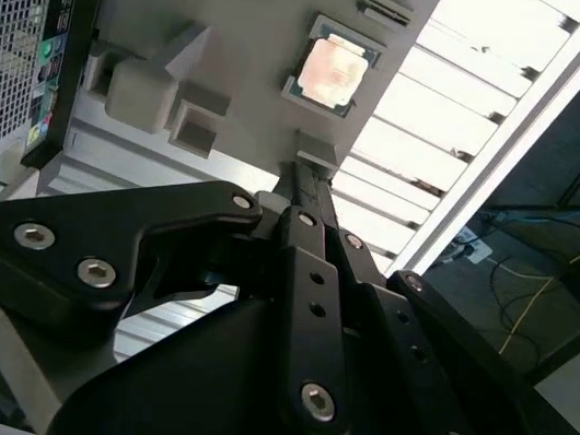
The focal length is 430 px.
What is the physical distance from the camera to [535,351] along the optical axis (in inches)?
66.82

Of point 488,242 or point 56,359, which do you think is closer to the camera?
point 56,359

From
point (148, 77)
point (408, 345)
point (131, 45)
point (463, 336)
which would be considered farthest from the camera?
point (131, 45)

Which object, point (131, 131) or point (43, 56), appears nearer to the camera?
point (43, 56)

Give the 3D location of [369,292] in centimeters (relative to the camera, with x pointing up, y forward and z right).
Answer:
(-1.7, 10.0, 1.8)

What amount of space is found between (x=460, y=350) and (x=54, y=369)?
84 millimetres

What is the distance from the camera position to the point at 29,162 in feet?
1.06

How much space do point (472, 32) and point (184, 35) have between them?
0.688 feet

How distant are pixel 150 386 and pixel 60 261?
2.5 cm

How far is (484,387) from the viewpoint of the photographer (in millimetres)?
95

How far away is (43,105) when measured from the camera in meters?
0.32

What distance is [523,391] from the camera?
0.308ft

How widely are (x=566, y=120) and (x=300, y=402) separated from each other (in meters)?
1.37

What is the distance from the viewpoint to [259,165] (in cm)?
37.5

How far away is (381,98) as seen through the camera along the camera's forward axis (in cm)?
34.7

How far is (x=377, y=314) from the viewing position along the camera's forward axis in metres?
0.09

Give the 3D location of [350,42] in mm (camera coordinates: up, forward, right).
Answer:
(126, 308, 43)

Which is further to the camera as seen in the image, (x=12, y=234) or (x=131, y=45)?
(x=131, y=45)

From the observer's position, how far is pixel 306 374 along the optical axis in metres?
0.07

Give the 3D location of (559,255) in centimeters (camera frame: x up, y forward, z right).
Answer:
(-12.1, 142.2, 87.0)

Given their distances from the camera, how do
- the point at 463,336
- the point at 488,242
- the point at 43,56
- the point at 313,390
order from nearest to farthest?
the point at 313,390
the point at 463,336
the point at 43,56
the point at 488,242

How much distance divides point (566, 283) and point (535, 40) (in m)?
1.36
